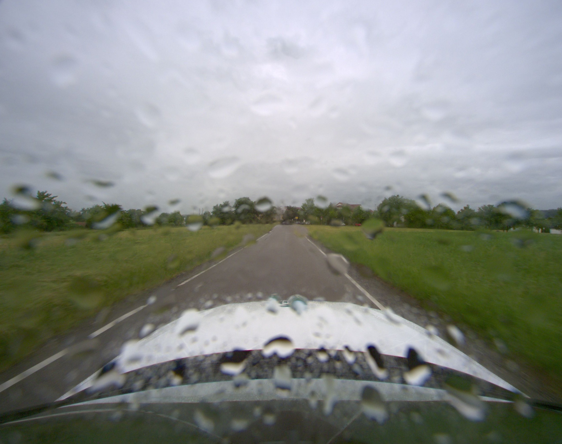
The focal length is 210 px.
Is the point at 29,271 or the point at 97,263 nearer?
the point at 29,271

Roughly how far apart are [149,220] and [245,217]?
32533 mm

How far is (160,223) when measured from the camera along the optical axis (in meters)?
76.6

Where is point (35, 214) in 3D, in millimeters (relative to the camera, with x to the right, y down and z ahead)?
(-48562, -1298, 40954)

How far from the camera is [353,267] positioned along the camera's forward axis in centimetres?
716

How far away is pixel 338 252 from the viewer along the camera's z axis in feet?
32.5

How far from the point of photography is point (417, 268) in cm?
531

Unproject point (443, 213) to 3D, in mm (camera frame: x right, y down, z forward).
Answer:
(47205, -2032, 62693)

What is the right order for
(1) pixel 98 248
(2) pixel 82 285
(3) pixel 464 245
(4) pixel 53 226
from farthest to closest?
(4) pixel 53 226 → (1) pixel 98 248 → (3) pixel 464 245 → (2) pixel 82 285

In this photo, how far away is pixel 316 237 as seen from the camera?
18.4 meters

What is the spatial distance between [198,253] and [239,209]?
6736 centimetres

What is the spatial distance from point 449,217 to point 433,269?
72.3 m

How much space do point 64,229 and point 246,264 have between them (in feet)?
191

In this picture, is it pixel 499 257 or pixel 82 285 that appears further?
pixel 499 257

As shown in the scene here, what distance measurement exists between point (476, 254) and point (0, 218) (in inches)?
2391

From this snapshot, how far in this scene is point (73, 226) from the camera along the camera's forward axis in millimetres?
45797

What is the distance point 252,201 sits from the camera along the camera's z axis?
7953 centimetres

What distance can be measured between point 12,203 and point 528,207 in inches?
4607

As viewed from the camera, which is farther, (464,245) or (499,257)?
(464,245)

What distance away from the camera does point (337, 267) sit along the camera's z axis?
7.22 meters

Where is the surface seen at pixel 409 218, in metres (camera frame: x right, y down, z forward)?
(39.99, -0.67, 67.62)

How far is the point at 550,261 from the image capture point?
5.79m

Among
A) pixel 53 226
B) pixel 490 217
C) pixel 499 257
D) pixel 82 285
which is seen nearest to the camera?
pixel 82 285
